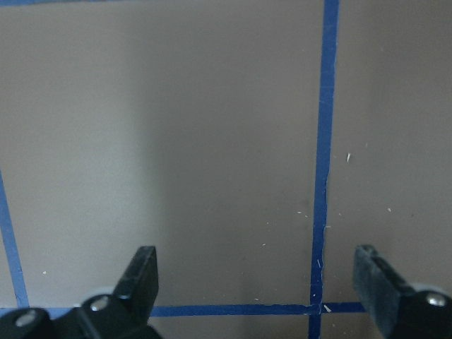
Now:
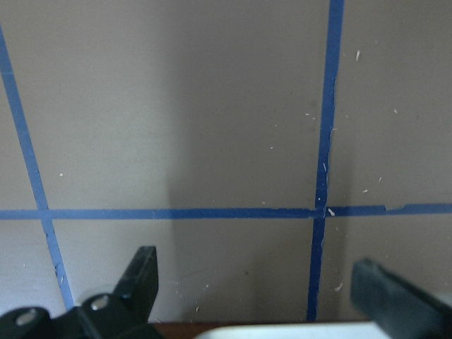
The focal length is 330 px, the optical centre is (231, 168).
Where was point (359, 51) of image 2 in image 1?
[348, 153]
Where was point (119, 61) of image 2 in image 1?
[108, 162]
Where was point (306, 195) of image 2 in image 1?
[301, 291]
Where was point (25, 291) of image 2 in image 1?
out of view
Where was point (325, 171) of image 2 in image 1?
[320, 267]
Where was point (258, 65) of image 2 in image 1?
[248, 165]
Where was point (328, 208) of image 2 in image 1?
[324, 304]
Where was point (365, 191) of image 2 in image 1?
hidden
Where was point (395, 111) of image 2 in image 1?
[388, 209]
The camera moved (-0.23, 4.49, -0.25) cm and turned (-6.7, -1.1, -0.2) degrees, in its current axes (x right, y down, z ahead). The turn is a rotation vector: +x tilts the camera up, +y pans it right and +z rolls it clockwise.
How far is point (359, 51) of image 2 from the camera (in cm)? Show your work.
Same point in image 1: (348, 153)
Lens distortion: small
Corrected for the turn = (348, 153) rotated by (6.7, 1.1, 0.2) degrees = (357, 114)
Shift in y = 114 - 51 = 63 px
Pixels from centre = 114 - 168 = -54 px
Depth = (focal length · move down - pixels from centre · move ahead) / shift = (330 · 4.49 - (-54) · (-0.25)) / 63 = (1481.7 - 13.5) / 63 = 1468.2 / 63 = 23.3 cm
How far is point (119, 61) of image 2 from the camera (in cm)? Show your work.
Same point in image 1: (108, 162)
Lens distortion: small
Corrected for the turn = (108, 162) rotated by (6.7, 1.1, 0.2) degrees = (114, 123)
Shift in y = 123 - 61 = 62 px
Pixels from centre = 123 - 168 = -45 px
Depth = (focal length · move down - pixels from centre · move ahead) / shift = (330 · 4.49 - (-45) · (-0.25)) / 62 = (1481.7 - 11.25) / 62 = 1470.45 / 62 = 23.7 cm
